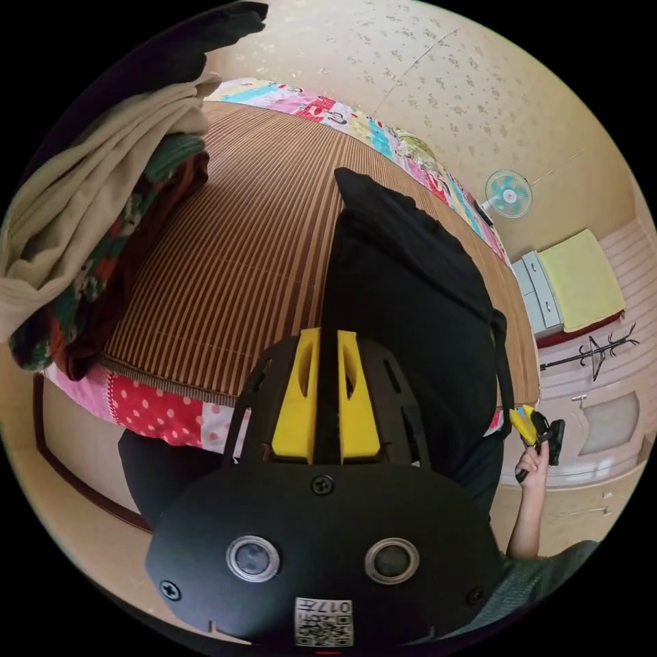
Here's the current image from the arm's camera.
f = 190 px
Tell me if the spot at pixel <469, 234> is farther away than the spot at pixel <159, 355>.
Yes.
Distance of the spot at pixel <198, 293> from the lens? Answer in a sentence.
Its depth is about 0.194 m.
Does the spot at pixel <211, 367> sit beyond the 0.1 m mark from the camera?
Yes.
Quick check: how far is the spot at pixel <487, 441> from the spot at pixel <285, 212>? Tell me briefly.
0.780 m or so.
